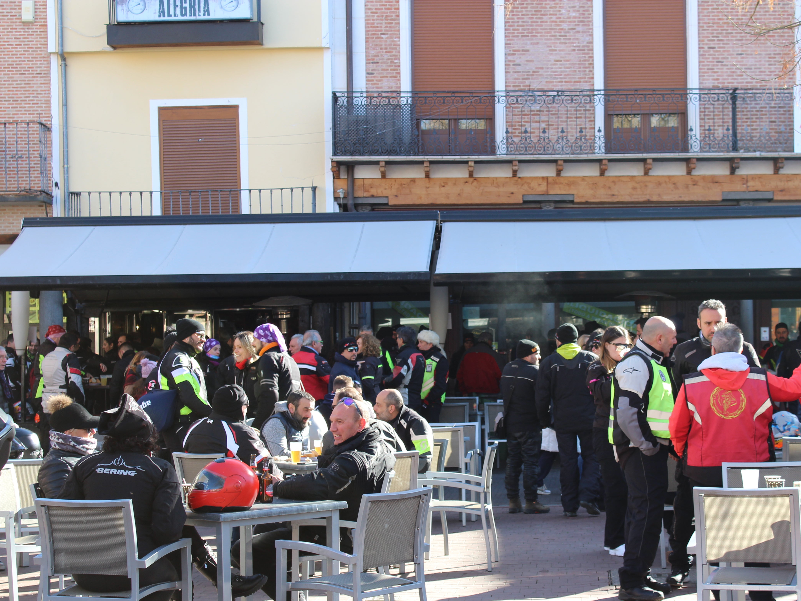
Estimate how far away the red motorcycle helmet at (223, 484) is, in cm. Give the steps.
Opposite edges: (191, 486), (259, 486)
Physical span ≈ 34.4 cm
Span in pixels = 259 - 191 = 68 px
Focal length ≈ 900 px
Depth = focal length · physical span / span in pixels = 900 · 34.4 / 68 = 455.3 cm
